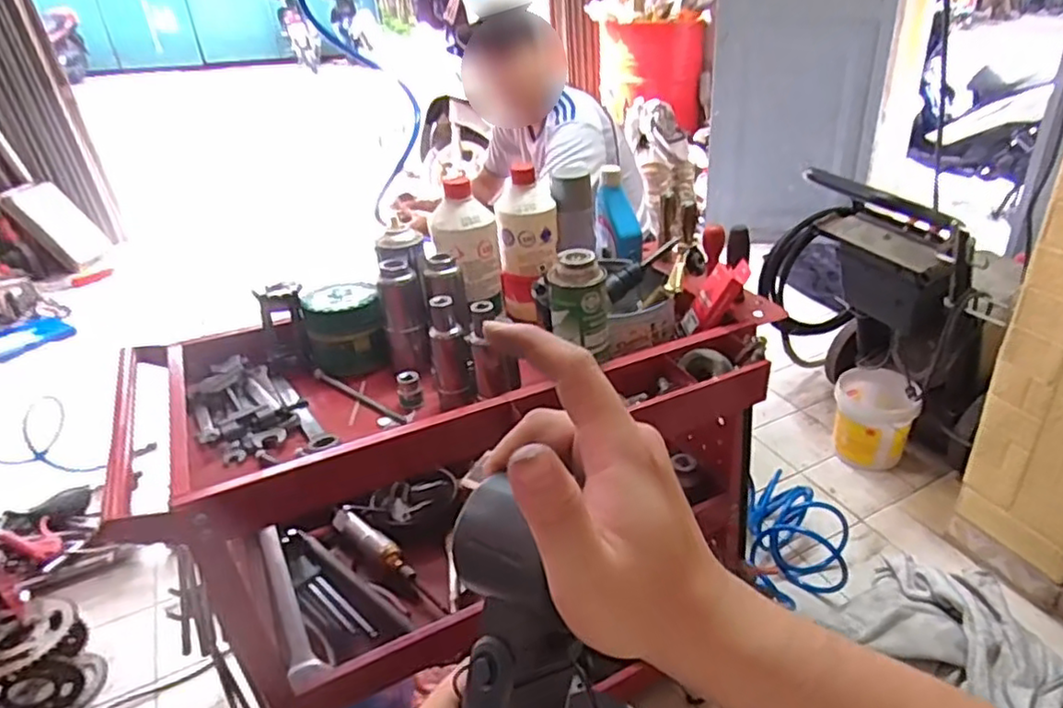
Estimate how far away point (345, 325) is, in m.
0.833
